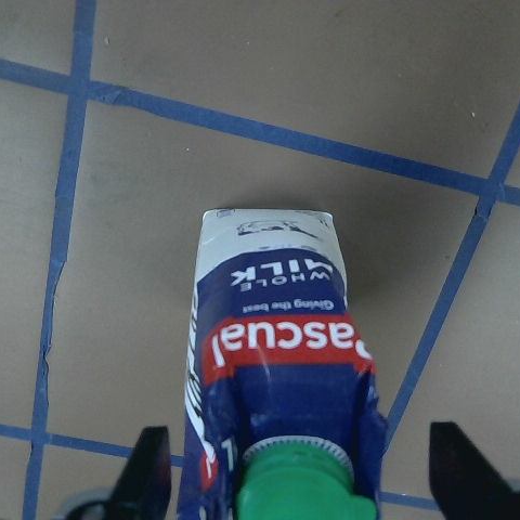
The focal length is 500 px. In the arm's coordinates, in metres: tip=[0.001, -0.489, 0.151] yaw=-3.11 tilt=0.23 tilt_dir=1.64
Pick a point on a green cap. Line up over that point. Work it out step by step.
Green cap: pixel (295, 481)
Where the gripper would land: (277, 275)
Gap right in the image ≈ -0.003 m
Gap up in the image ≈ 0.016 m, after correcting for the viewing angle (in raw pixels, the point is below the landing spot)
Image right, in the arm's axes = (cos(yaw), sin(yaw)) = (cos(-3.11), sin(-3.11)) = (-1.000, -0.032)
Image up, in the arm's axes = (-sin(yaw), cos(yaw)) = (0.032, -1.000)
Move = gap right * image right + gap up * image up = -0.003 * (-1.000, -0.032) + 0.016 * (0.032, -1.000) = (0.004, -0.016) m
Target = tip + move = (0.001, -0.489) + (0.004, -0.016) = (0.005, -0.505) m
Length of the move = sqrt(0.004^2 + (-0.016)^2) = 0.016 m
Lined up before the move (within 0.02 m)? 0.016 < 0.02, so yes
